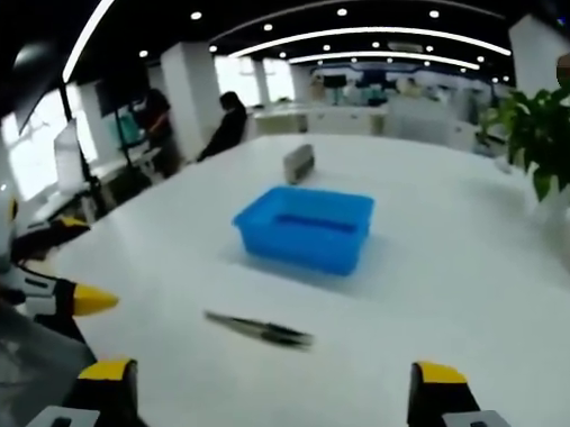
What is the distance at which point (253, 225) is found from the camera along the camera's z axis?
303 mm

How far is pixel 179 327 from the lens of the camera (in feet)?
0.748

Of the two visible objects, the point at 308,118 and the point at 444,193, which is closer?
the point at 444,193

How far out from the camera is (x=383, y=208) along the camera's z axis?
0.408 m

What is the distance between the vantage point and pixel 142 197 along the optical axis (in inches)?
27.14

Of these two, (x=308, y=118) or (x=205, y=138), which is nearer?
(x=308, y=118)

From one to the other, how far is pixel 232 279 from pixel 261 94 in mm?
5809

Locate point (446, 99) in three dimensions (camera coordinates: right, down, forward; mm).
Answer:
(3272, -2448, 3619)

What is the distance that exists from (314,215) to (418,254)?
174mm

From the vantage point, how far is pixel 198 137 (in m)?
3.629

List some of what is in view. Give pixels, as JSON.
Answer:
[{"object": "potted plant", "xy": [555, 139]}]

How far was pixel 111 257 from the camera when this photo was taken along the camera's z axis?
0.384 metres

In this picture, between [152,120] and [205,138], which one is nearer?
[152,120]

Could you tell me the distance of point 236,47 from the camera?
404.7cm

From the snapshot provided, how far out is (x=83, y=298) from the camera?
14.0cm

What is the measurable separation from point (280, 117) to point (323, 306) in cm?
367.2

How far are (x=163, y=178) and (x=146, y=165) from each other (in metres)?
0.309

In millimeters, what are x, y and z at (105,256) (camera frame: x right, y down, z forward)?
(-378, 78, 392)
